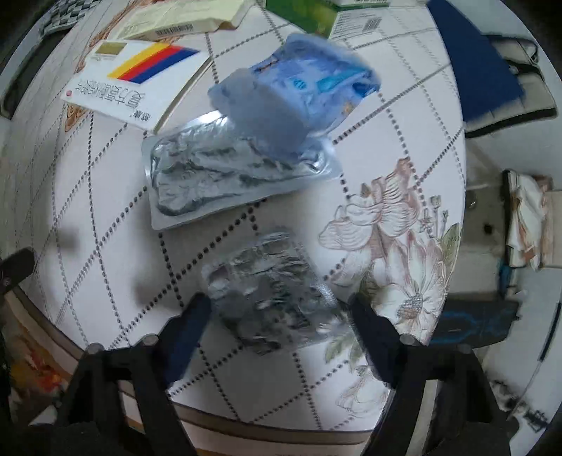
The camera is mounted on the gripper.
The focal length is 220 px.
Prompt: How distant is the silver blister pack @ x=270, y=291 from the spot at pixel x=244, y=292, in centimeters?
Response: 1.4 centimeters

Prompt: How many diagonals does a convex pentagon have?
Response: A convex pentagon has five diagonals.

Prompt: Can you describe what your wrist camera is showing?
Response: My two dark gripper fingers are on either side of a small silvery packet on a white surface with dotted lines and a flower print, with another foil packet, a crumpled blue wrapper and some small cartons further back.

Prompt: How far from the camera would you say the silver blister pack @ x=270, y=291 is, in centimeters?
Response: 11.6 centimeters

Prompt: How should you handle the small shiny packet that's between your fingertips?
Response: Grip it gently by its edges so that it doesn't get crushed or bent.

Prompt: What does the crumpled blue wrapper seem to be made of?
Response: It looks like thin, shiny plastic film.

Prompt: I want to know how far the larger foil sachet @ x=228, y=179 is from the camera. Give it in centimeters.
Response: 11.3 centimeters

